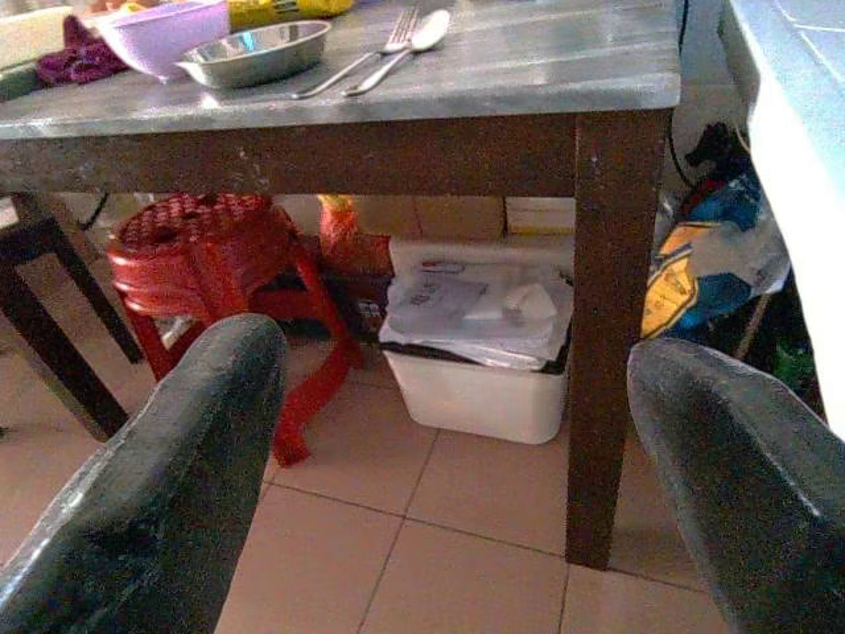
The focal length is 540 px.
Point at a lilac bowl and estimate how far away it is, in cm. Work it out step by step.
Position in the image: (151, 38)
Edges: (114, 53), (228, 30)
Size in the image = √((228 - 114)² + (53 - 30)²) = 116 px
Real size ≈ 12.2 cm
Depth = focal length · real size / size in the image = 540 · 12.2 / 116 = 56.8 cm
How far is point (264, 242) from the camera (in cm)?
89.9
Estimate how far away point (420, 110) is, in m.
0.400
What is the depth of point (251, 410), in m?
0.083
